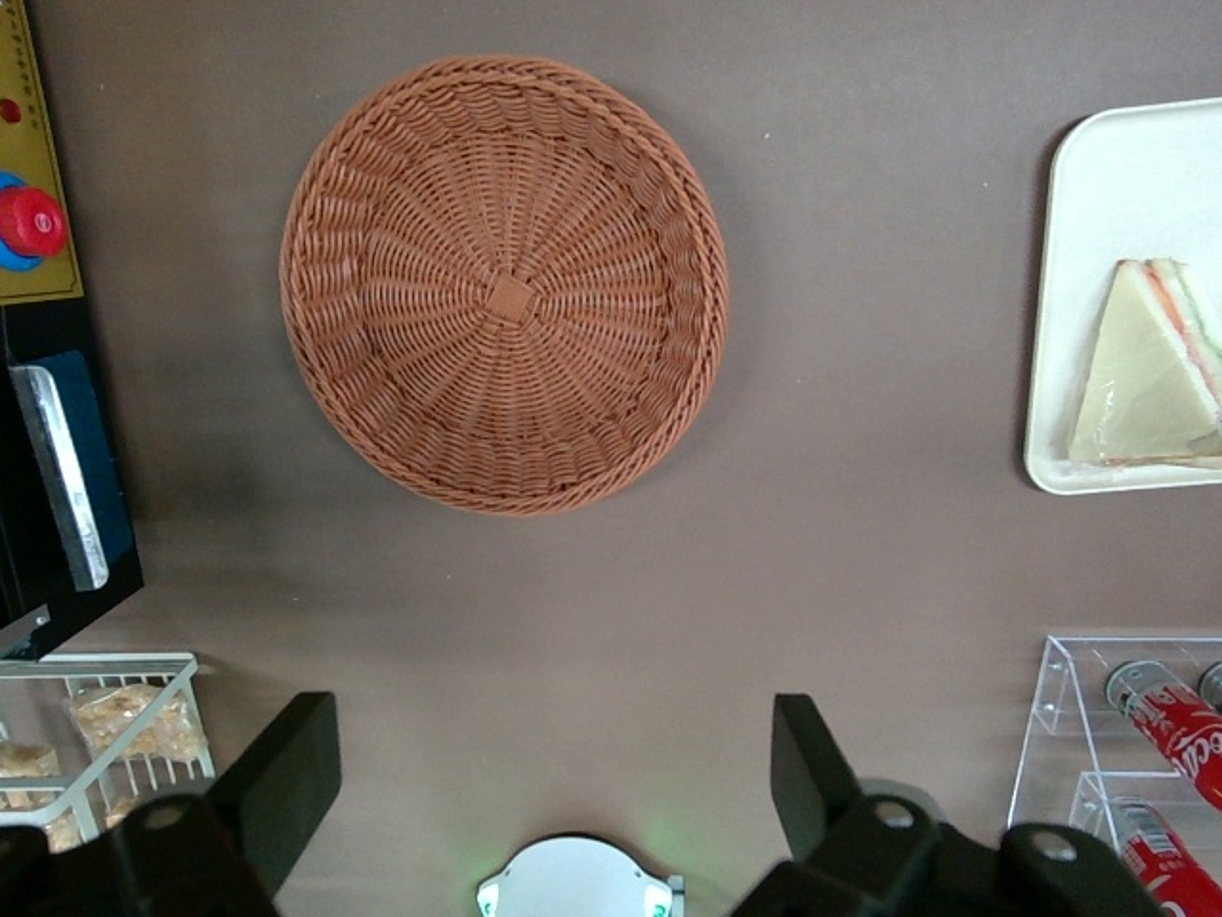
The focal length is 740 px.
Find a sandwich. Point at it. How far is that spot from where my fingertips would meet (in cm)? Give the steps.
Where the fingertips would meet: at (561, 705), depth: about 16.3 cm
Sandwich: at (1152, 365), depth: about 48.4 cm
Forward = object depth - fingertip depth = 48.4 - 16.3 = 32.1 cm
Right of the fingertips: about 36.5 cm
Down from the fingertips: about -12.0 cm
Straight-line distance = sqrt(forward^2 + right^2 + down^2) = sqrt(32.1^2 + 36.5^2 + (-12.0)^2) = 50.1 cm
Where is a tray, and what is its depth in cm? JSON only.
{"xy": [1079, 289], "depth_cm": 51.1}
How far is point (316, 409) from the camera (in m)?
0.57
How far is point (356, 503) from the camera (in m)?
0.59
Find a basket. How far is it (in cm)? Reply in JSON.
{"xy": [506, 283], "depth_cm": 51.7}
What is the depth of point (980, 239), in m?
0.51
